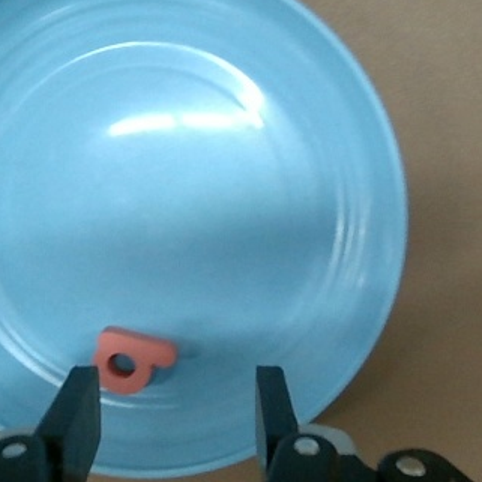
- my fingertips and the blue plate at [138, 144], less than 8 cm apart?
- No
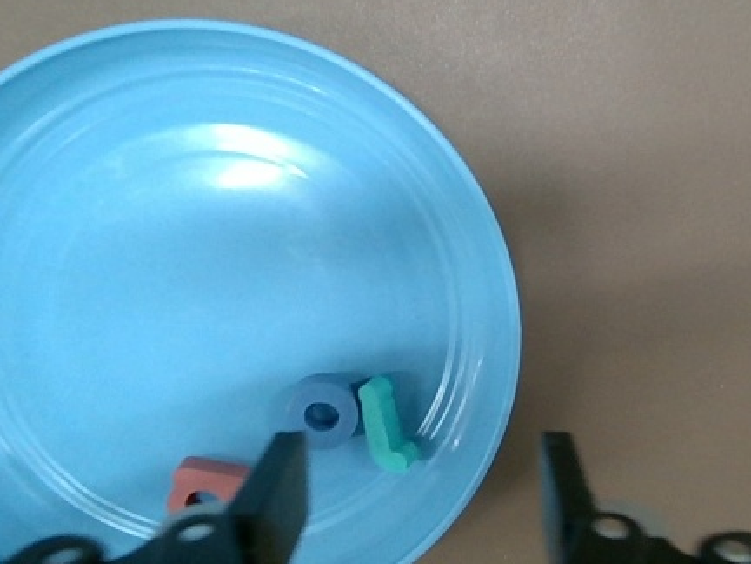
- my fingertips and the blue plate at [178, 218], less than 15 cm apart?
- Yes
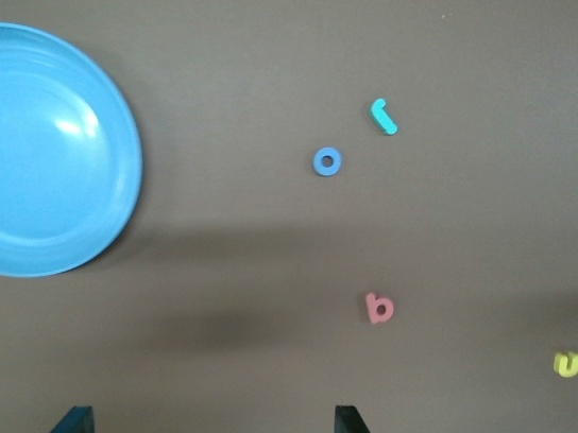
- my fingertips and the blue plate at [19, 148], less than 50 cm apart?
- Yes
